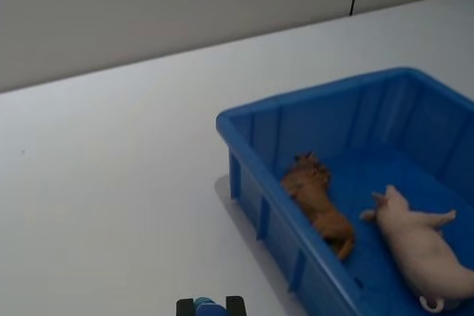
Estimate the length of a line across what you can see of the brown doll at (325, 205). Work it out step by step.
Actual span ~ 7.3 cm
Endpoints: (294, 163), (354, 243)
Apparent span = sqrt((354 - 294)**2 + (243 - 163)**2) = 100 px
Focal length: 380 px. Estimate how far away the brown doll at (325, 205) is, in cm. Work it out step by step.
Distance from the camera = focal length * actual span / apparent span = 380 * 7.3 / 100 = 27.7 cm
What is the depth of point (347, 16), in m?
0.575
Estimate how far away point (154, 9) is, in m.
0.466
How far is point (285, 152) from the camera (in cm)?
30.2
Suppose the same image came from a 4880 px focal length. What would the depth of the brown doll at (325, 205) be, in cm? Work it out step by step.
Distance from the camera = focal length * actual span / apparent span = 4880 * 7.3 / 100 = 356.2 cm
